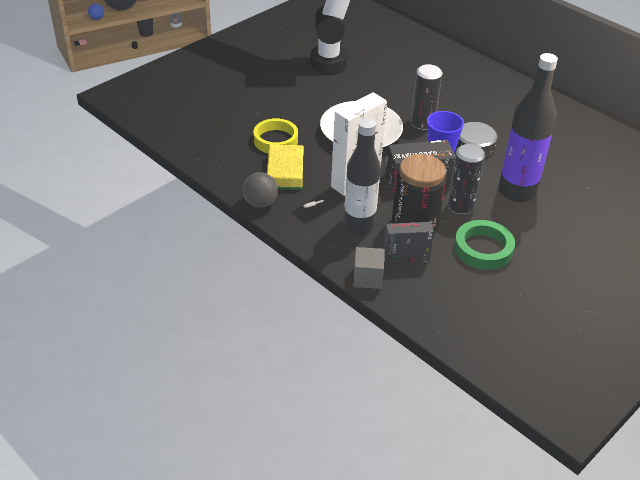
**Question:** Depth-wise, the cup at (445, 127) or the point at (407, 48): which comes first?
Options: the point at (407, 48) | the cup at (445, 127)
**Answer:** the cup at (445, 127)

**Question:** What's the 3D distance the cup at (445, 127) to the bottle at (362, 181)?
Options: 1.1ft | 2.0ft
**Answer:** 1.1ft

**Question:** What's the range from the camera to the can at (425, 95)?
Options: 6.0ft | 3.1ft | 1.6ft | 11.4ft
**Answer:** 6.0ft

